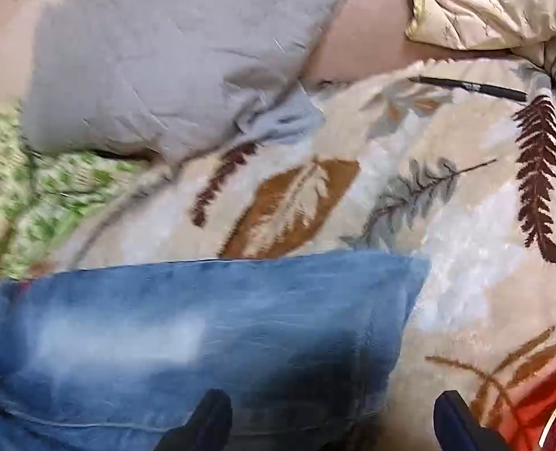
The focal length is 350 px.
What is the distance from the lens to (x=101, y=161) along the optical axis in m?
0.51

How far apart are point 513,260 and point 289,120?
31.4 centimetres

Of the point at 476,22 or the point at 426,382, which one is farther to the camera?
the point at 476,22

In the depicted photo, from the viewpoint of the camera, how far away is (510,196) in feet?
0.79

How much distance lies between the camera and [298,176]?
351mm

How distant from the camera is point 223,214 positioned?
14.05 inches

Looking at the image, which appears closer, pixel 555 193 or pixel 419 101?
pixel 555 193

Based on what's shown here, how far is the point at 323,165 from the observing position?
34.8 centimetres

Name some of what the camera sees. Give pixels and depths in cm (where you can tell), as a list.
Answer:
- green cloth (11,207)
- jeans (187,354)
- grey pillow (187,42): 39.4 cm

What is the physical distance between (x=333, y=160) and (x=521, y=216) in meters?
0.19

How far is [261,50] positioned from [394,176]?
9.46 inches

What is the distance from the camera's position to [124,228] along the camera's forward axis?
424mm

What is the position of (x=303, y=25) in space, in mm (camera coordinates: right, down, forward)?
(24, -277, 422)

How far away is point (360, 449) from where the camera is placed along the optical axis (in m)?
0.16

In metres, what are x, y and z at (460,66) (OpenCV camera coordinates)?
(0.246, -0.245, 0.419)

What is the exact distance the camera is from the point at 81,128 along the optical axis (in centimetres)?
46.1

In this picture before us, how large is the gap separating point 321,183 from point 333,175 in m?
0.01

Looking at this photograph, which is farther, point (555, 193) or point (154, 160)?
point (154, 160)
